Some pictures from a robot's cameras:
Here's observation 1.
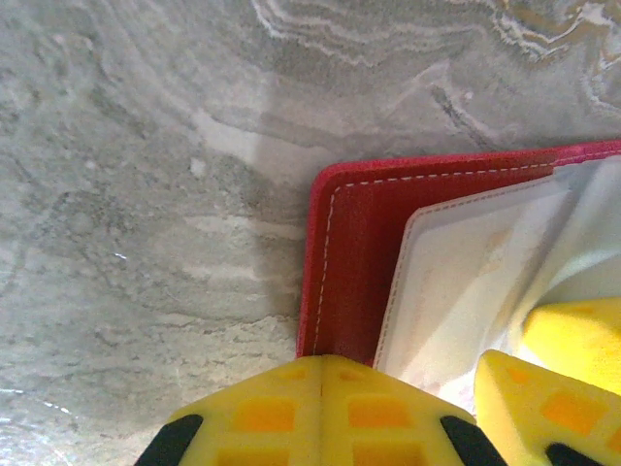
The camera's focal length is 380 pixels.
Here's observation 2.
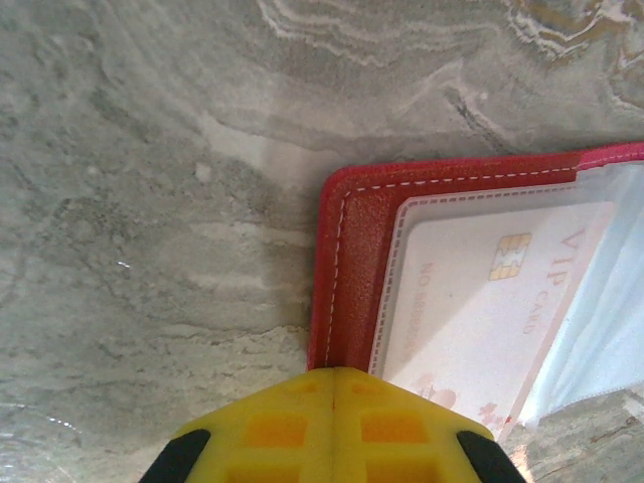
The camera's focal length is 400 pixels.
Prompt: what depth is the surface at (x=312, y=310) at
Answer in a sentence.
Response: From the viewpoint of this photo, the surface at (x=312, y=310) is 8.1cm away.

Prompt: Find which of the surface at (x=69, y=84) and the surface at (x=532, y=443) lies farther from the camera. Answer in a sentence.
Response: Comparing the surface at (x=532, y=443) and the surface at (x=69, y=84), the more distant object is the surface at (x=532, y=443).

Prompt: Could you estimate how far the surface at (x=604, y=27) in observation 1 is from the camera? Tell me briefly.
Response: The depth of the surface at (x=604, y=27) in observation 1 is 8.0cm.

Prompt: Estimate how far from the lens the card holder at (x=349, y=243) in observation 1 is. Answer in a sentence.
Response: The camera sees the card holder at (x=349, y=243) in observation 1 at a depth of 7.8cm.

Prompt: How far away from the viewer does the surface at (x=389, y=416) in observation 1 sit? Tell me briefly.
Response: The depth of the surface at (x=389, y=416) in observation 1 is 6.7cm.

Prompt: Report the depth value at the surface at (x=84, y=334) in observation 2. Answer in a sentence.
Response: The camera sees the surface at (x=84, y=334) in observation 2 at a depth of 6.6cm.

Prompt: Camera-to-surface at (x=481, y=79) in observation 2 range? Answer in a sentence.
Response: The surface at (x=481, y=79) in observation 2 is at a depth of 7.2cm.

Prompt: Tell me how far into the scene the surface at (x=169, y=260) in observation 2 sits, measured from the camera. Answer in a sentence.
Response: The scene depth at the surface at (x=169, y=260) in observation 2 is 6.5cm.

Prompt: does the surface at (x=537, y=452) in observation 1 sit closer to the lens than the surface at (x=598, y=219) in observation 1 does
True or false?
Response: true

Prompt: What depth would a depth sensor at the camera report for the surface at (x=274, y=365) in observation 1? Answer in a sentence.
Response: The camera sees the surface at (x=274, y=365) in observation 1 at a depth of 8.9cm.

